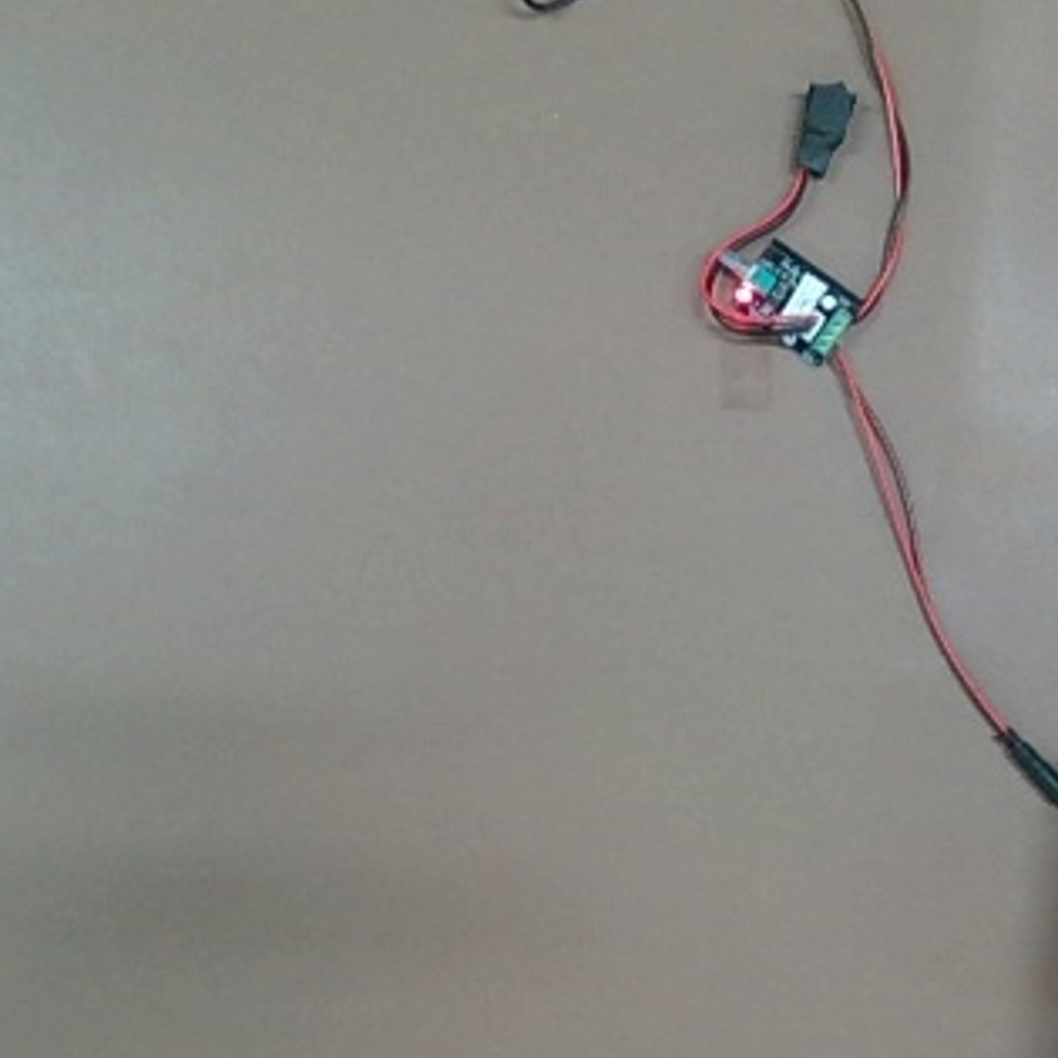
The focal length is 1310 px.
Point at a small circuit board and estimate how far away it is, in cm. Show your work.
Position in the image: (780, 287)
Endpoints: (751, 269), (842, 337)
Apparent size = √((842 - 751)² + (337 - 269)²) = 114 px
Real size ≈ 5.0 cm
Distance from the camera = focal length × real size / apparent size = 1310 × 5.0 / 114 = 57.5 cm
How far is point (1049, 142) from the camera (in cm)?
57.6
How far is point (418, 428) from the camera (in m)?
0.59
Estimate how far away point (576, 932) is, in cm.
61.5
